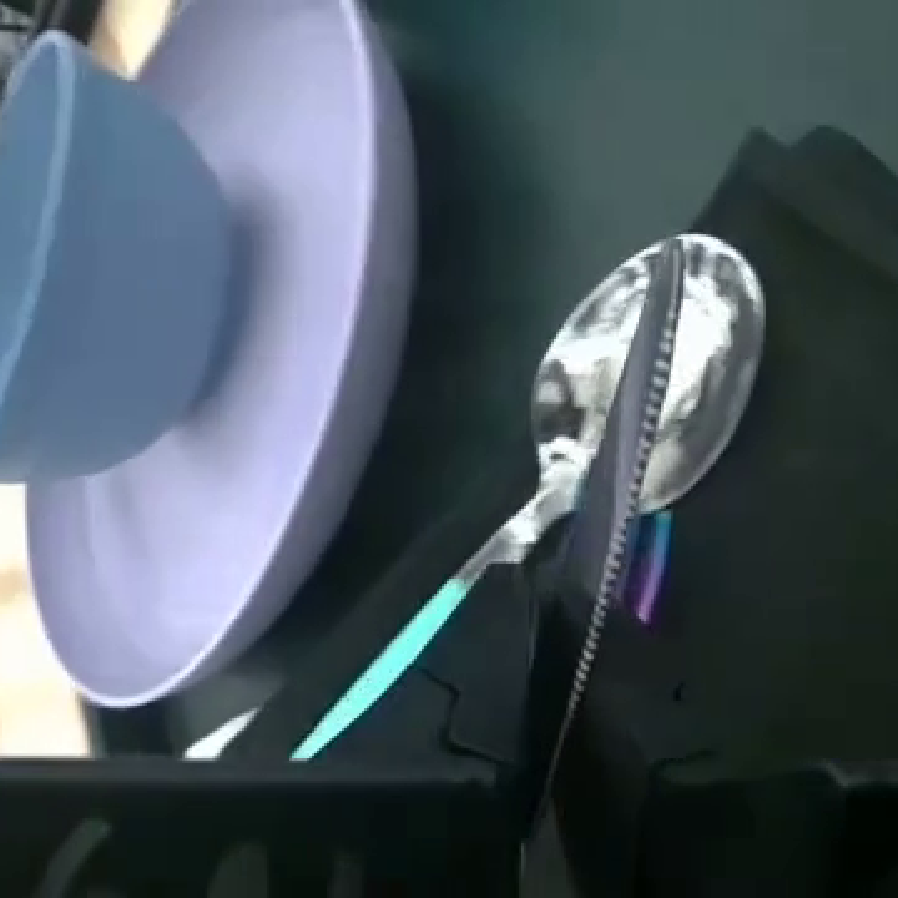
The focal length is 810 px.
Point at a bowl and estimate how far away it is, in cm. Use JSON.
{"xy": [88, 295], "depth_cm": 21.8}
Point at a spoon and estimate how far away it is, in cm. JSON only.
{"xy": [722, 313], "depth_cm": 14.7}
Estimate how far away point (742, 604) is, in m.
0.14
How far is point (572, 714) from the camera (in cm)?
8.0
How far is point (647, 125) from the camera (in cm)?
18.1
